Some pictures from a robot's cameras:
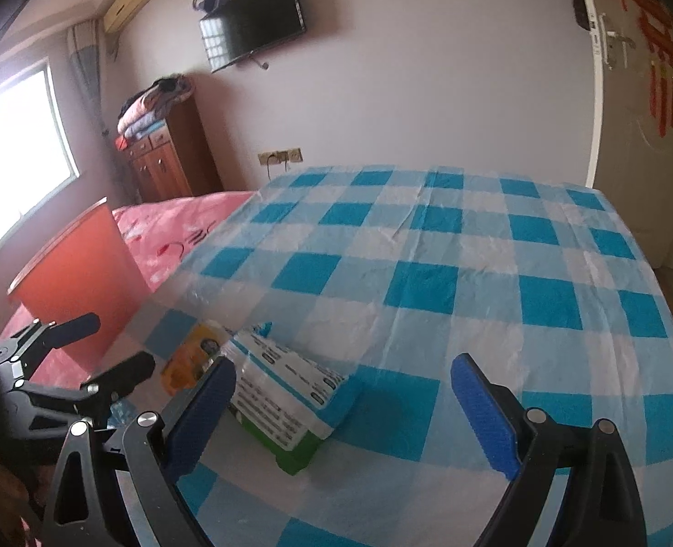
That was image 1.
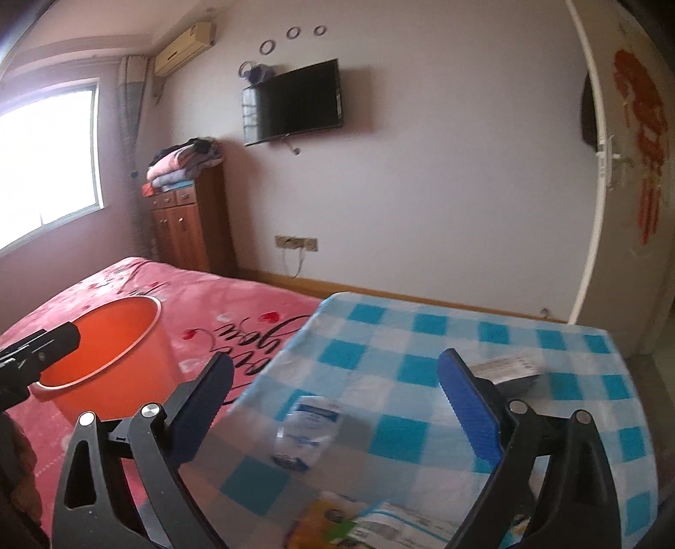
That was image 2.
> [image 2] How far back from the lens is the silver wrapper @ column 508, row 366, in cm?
Around 27.4 cm.
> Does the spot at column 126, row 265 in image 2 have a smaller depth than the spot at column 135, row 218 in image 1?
No.
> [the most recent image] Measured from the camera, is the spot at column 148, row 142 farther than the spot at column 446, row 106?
Yes.
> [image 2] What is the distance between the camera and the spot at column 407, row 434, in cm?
Around 23.9 cm.
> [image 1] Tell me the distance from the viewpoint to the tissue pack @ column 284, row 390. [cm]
Around 15.2 cm.
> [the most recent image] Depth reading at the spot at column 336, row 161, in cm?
Around 143.5 cm.
